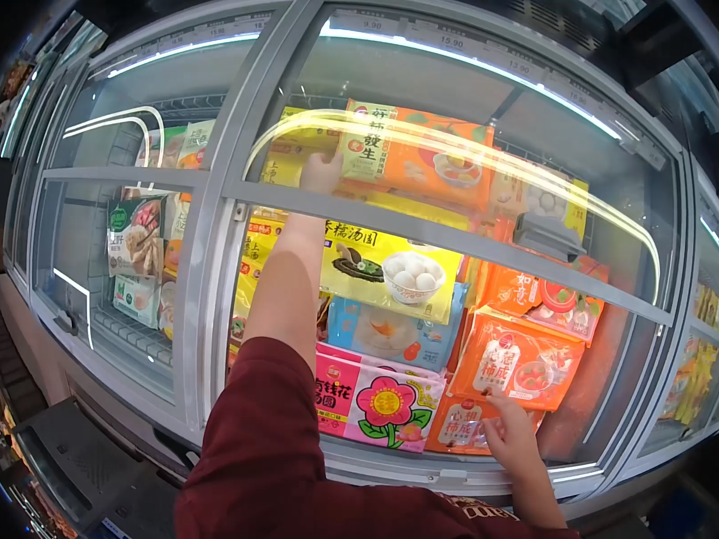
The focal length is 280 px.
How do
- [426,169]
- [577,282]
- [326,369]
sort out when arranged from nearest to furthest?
[577,282]
[426,169]
[326,369]

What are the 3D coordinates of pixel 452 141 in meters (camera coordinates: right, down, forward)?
(0.157, -0.223, 0.424)

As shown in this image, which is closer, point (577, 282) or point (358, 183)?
point (577, 282)

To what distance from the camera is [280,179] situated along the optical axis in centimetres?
56.6

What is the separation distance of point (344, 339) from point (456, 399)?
0.808 feet

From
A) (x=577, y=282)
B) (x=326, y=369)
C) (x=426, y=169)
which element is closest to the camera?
(x=577, y=282)

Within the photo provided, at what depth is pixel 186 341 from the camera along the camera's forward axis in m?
0.276

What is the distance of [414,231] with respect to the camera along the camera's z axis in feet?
0.854

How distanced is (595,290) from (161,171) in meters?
0.550

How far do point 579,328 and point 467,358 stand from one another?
22.9 cm

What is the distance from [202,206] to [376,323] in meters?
0.360

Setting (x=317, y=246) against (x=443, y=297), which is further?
(x=443, y=297)

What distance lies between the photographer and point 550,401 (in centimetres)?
41.5

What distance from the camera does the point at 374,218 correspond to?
0.863 ft

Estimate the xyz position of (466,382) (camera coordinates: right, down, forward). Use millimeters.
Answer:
(189, 200, 440)

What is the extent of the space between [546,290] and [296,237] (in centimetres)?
41.4

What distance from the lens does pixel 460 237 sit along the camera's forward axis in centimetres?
25.3

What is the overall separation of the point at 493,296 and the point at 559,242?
0.684 feet

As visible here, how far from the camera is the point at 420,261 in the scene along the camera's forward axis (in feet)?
1.535

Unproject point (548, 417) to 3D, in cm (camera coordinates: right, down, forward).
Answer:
(41.7, 32.8, 44.5)

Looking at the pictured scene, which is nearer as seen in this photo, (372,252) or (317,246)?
(317,246)

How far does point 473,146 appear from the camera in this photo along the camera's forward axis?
42.8cm

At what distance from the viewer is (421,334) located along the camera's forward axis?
0.500m
